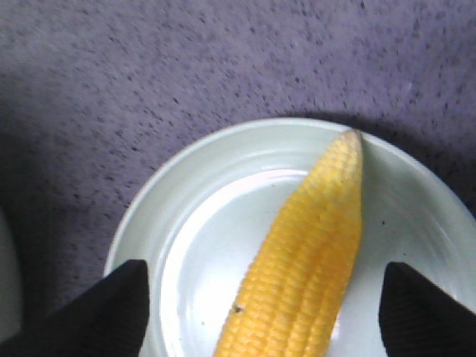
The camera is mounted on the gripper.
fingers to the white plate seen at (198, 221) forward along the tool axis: 10.7 cm
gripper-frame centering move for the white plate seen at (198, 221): left: 3.9 cm; down: 2.9 cm
